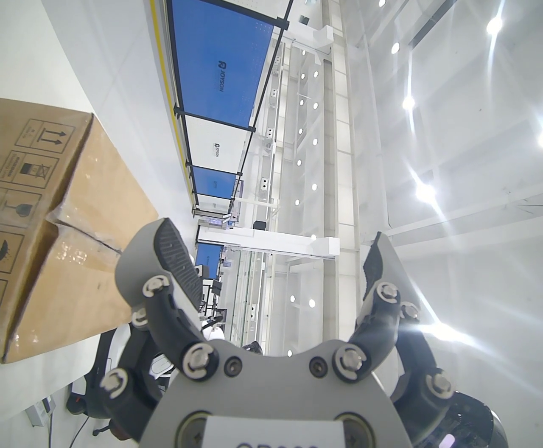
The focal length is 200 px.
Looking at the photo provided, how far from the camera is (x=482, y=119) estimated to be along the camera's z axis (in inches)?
202.44

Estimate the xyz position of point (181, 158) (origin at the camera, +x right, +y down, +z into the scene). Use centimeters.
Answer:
(-173.7, -120.0, 364.0)

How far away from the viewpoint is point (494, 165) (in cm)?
489.3

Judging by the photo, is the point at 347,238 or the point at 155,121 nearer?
the point at 155,121

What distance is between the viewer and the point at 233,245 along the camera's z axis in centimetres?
807.7

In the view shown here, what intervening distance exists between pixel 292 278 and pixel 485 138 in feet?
28.995

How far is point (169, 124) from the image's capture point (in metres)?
2.700

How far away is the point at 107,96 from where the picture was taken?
130.2cm

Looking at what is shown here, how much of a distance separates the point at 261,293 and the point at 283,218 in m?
3.948

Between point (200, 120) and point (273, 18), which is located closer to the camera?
point (273, 18)

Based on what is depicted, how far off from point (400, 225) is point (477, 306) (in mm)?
3451

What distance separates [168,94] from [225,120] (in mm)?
792

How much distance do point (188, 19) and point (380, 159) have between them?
8281mm

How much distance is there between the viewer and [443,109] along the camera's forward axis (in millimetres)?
6165

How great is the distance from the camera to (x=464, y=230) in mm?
5451

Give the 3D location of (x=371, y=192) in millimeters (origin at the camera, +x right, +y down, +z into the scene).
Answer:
(4006, -1333, 8589)

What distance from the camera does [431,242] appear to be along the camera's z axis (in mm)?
6334

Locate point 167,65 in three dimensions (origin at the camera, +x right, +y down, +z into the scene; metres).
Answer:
(-1.225, -1.776, 2.154)

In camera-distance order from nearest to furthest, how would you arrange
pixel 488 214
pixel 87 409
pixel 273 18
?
1. pixel 87 409
2. pixel 273 18
3. pixel 488 214

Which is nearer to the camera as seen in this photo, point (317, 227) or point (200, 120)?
point (200, 120)

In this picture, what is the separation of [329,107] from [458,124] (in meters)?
5.695

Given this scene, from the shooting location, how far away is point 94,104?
1.191 m

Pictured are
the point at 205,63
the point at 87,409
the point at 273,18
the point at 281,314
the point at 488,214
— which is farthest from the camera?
the point at 281,314
